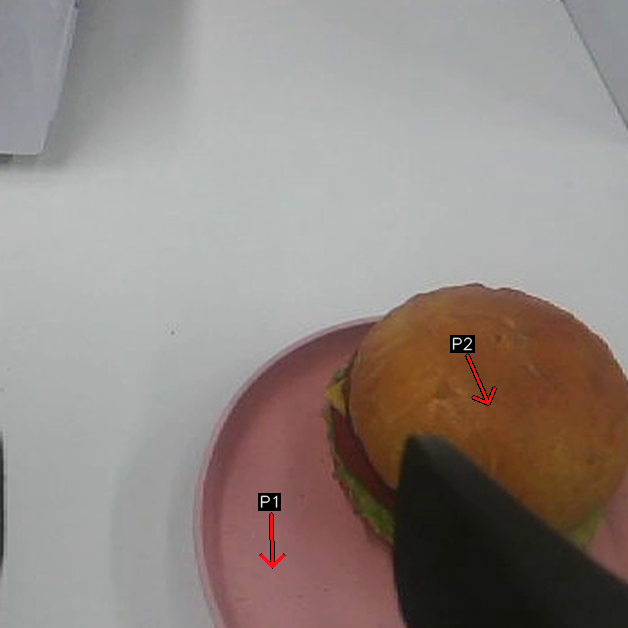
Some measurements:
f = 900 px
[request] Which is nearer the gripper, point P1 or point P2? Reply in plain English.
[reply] The closer one is point P2.
